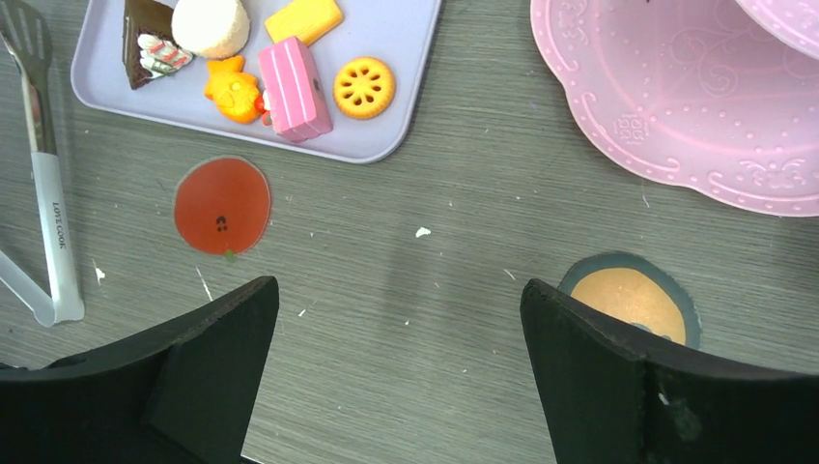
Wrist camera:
Hit the orange coaster seen at x=223, y=203 sideways toward the nearest side edge of the frame. Which way is that, left or right? Left.
If you stood in front of the camera looking at it, would the chocolate cake slice seen at x=155, y=57 be on your left? No.
In the camera's view, would moving the gripper a little to the left bring it sideways nearer to the orange fish-shaped cookie seen at x=231, y=91? Yes.
